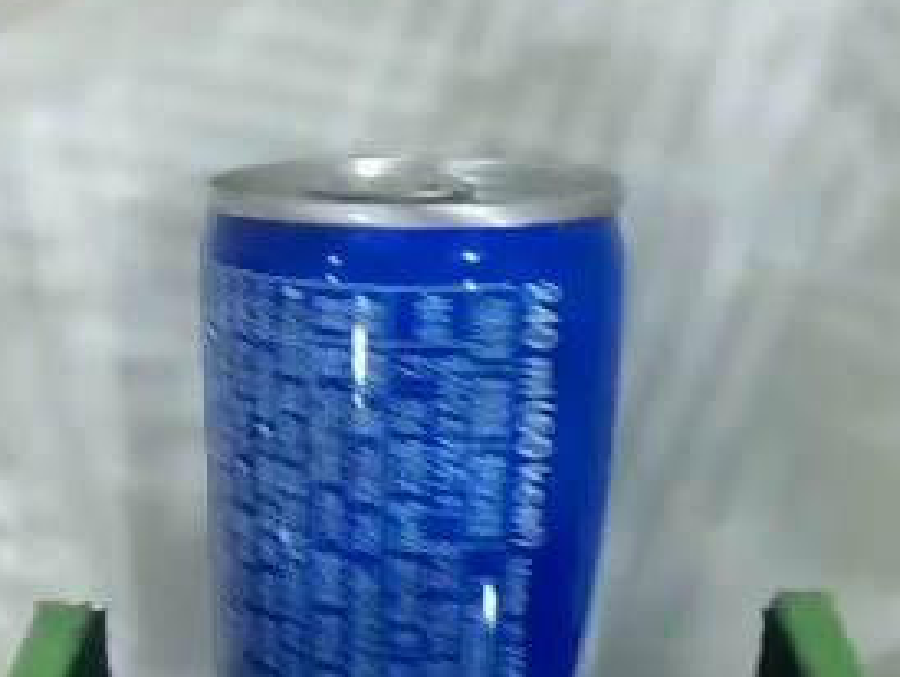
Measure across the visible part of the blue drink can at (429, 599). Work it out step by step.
Physical span ~ 4.4 cm
Edge pixels: (218, 599), (589, 599)
Span in the image = 589 - 218 = 371 px
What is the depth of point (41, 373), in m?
0.18
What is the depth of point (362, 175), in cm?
16.5
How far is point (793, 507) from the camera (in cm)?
17.9
